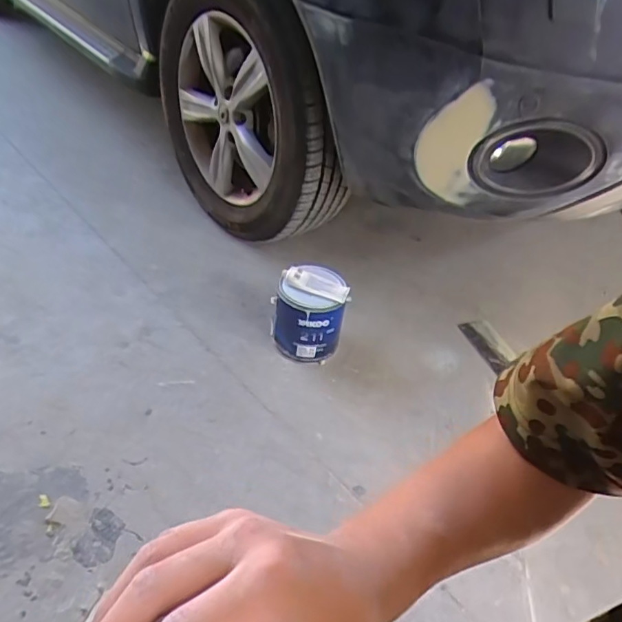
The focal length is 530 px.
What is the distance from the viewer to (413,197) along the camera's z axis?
3.696 ft

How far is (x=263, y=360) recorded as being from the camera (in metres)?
1.152

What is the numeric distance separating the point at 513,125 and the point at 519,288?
2.118 ft

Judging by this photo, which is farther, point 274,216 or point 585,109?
point 274,216

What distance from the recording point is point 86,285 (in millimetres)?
1265

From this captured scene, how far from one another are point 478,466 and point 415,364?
85.5cm

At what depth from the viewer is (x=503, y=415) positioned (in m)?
0.371

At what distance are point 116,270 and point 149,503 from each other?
0.648 m

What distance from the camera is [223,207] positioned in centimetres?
147.2

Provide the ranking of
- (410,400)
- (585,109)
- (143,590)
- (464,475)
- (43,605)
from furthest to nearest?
(410,400), (585,109), (43,605), (464,475), (143,590)

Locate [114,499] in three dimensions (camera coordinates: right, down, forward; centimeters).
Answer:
(-32.1, 30.7, 87.3)

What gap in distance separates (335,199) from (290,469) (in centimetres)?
64.6

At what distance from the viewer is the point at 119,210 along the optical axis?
1525mm

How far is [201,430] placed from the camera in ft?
3.265

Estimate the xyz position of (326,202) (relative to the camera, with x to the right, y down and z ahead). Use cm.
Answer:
(3.7, -26.1, 128.6)

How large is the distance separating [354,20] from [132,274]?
2.489 feet

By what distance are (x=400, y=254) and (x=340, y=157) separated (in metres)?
0.516

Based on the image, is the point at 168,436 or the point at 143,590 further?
the point at 168,436

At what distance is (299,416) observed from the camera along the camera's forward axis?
103.5 centimetres

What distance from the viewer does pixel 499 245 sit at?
1.509 metres

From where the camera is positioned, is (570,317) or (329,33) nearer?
(329,33)

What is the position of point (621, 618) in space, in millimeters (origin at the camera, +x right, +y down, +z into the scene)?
(229, 227, 394)

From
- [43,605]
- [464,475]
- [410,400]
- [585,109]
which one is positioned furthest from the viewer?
[410,400]
